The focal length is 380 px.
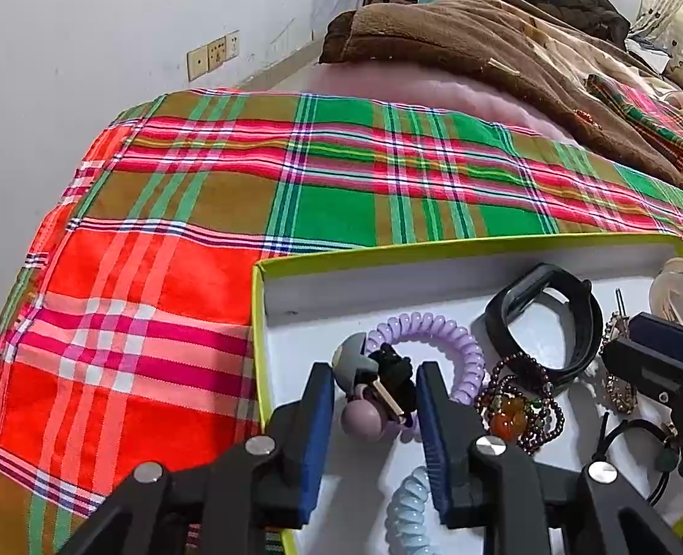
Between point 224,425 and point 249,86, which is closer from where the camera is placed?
point 224,425

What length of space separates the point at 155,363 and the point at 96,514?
0.085m

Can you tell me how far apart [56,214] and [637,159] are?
615mm

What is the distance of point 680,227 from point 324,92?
418 millimetres

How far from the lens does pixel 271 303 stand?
14.7 cm

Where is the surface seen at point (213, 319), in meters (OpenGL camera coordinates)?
(-0.054, -0.017, -0.152)

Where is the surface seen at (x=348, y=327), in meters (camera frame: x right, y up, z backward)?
(0.003, -0.021, -0.156)

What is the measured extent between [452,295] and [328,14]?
5.992 feet

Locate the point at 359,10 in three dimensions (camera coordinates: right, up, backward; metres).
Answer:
(0.016, 0.349, -0.404)

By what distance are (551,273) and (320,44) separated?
5.737 ft

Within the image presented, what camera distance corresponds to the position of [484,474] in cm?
6.9

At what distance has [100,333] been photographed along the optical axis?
0.137 metres

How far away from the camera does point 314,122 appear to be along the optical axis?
25.1 centimetres

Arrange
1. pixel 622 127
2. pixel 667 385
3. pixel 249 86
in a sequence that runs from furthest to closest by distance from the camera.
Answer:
pixel 249 86 → pixel 622 127 → pixel 667 385

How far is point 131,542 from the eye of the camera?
0.048m

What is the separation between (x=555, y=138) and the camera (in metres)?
0.369

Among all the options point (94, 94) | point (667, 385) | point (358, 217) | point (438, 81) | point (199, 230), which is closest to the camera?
point (667, 385)

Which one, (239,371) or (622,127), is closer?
(239,371)

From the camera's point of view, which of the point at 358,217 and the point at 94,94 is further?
the point at 94,94

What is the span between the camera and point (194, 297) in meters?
0.156

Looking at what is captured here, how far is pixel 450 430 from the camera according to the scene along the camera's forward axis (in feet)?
0.272

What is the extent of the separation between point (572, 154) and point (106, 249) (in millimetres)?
354

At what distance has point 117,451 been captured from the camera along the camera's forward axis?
0.109m
